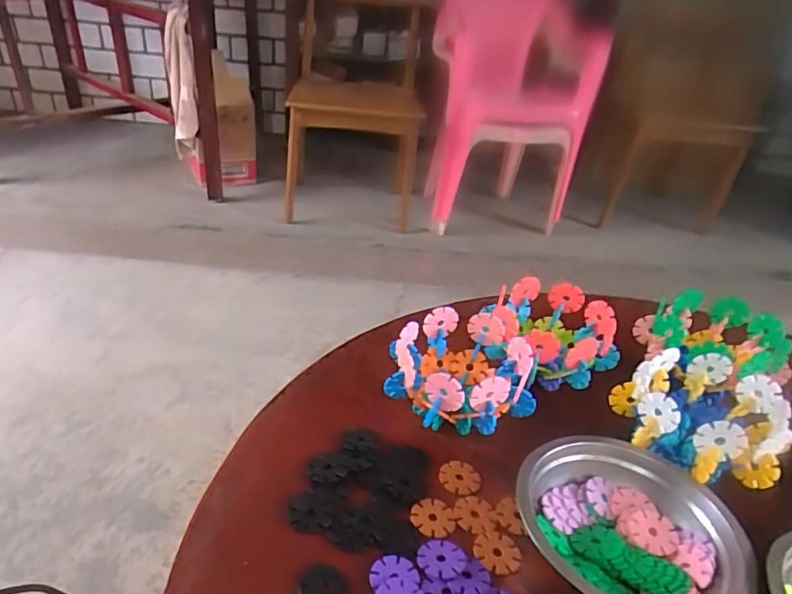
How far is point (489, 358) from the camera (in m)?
0.444
